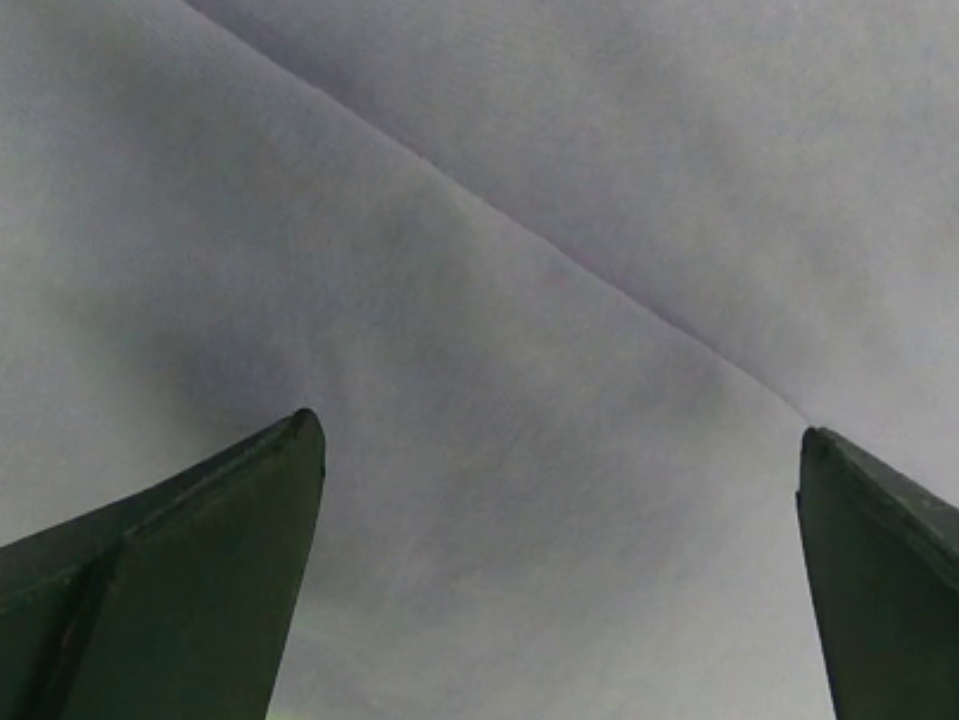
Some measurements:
- the cloth at 589,127 along-axis offset from the jaw tips (centimeters): 4.8
- the cloth at 589,127 lateral offset from the fingertips (centimeters): right 0.4
